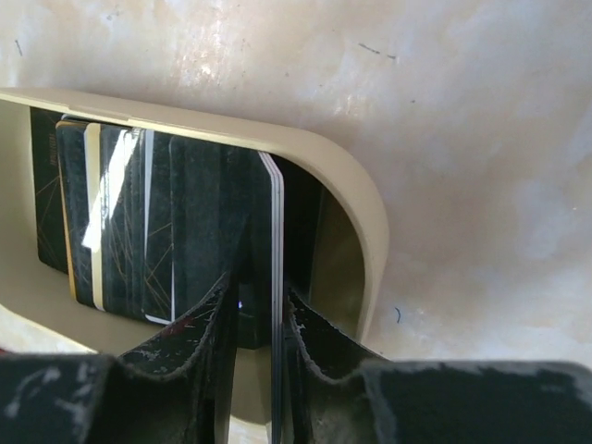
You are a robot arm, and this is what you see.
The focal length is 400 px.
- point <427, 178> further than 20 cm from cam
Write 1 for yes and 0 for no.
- 0
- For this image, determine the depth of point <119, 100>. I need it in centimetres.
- 15.4 cm
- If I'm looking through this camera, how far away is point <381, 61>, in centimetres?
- 13.2 cm
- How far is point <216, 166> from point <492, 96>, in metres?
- 0.090 m
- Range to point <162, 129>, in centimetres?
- 11.7 cm
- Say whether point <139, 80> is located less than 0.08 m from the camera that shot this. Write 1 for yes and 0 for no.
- 0
